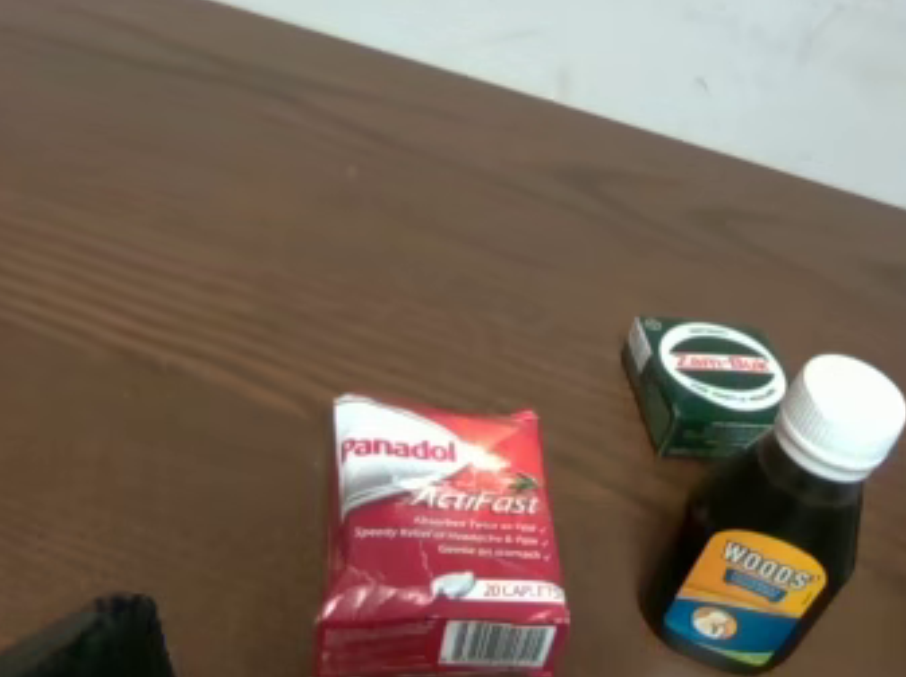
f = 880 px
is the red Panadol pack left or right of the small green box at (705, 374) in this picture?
left
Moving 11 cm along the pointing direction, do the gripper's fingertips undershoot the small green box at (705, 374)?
Yes
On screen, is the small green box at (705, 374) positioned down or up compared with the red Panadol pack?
up
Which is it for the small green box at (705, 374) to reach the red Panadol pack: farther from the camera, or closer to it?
closer
